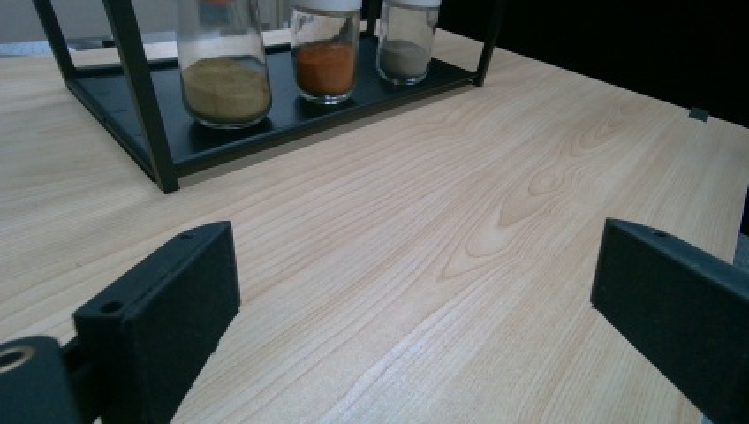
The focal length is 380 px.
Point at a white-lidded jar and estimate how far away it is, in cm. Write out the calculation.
Location: (408, 16)
Endpoints: (380, 38), (432, 44)
Apparent size = sqrt((432 - 380)**2 + (44 - 38)**2) = 52 px
Physical size ~ 5.7 cm
Depth = focal length * physical size / apparent size = 380 * 5.7 / 52 = 41.7 cm
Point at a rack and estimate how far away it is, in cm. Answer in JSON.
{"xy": [133, 94], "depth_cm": 21.2}
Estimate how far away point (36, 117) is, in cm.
30.1
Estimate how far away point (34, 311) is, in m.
0.17
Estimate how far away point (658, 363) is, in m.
0.08
